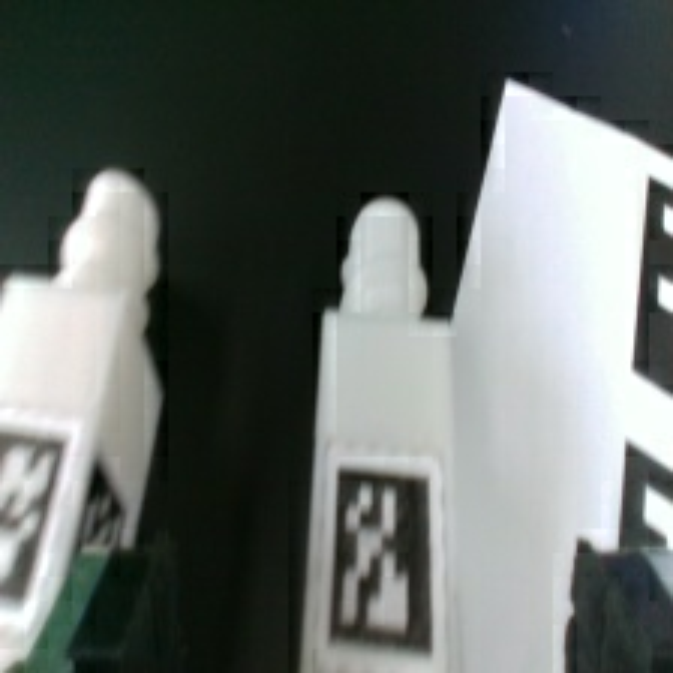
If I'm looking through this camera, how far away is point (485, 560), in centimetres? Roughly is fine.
It's about 13 cm away.
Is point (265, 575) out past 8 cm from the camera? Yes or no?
Yes.
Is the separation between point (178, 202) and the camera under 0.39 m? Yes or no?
Yes.
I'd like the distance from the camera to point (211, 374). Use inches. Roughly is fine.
Looks like 6 in.
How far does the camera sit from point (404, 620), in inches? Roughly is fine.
Depth: 4 in.
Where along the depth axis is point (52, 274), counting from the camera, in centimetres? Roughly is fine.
Looks like 16 cm.
